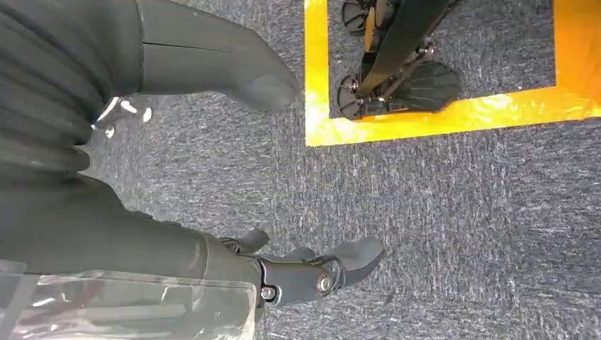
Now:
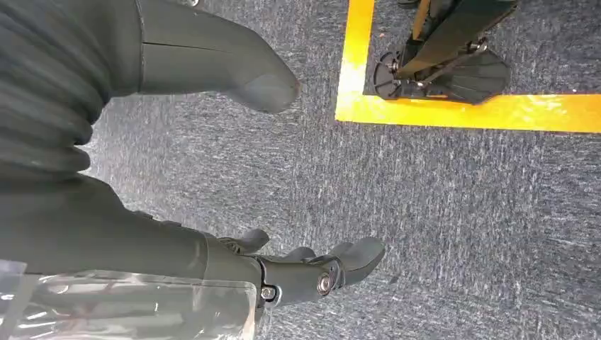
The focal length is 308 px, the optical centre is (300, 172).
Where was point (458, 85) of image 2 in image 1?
[417, 96]
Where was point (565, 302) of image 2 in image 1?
[560, 292]
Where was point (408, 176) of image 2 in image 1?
[385, 190]
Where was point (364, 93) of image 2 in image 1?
[331, 116]
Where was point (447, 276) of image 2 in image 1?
[441, 285]
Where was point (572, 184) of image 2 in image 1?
[538, 173]
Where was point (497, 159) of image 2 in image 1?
[466, 160]
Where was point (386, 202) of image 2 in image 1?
[368, 220]
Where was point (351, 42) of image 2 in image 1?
[312, 72]
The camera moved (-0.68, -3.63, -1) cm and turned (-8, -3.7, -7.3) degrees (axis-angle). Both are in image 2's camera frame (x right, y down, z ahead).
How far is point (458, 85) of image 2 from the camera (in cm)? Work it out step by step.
Same point in image 1: (417, 96)
Lens distortion: small
With the camera's turn undone = (417, 96) rotated by (8, 3.7, 7.3) degrees = (458, 64)
Disparity in y = 64 − 85 = -21 px
Pixels from centre = 64 − 172 = -108 px
Depth = (focal length × move down − pixels from centre × move ahead) ÷ disparity = (308 × (-3.63) − (-108) × (-1)) ÷ (-21) = (-1118.04 − 108) ÷ (-21) = -1226.04 ÷ (-21) = 58.4 cm
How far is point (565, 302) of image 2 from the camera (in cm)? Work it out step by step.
Same point in image 1: (560, 292)
Lens distortion: small
With the camera's turn undone = (560, 292) rotated by (8, 3.7, 7.3) degrees = (566, 283)
Disparity in y = 283 − 302 = -19 px
Pixels from centre = 283 − 172 = 111 px
Depth = (focal length × move down − pixels from centre × move ahead) ÷ disparity = (308 × (-3.63) − 111 × (-1)) ÷ (-19) = (-1118.04 − (-111)) ÷ (-19) = -1007.04 ÷ (-19) = 53.0 cm
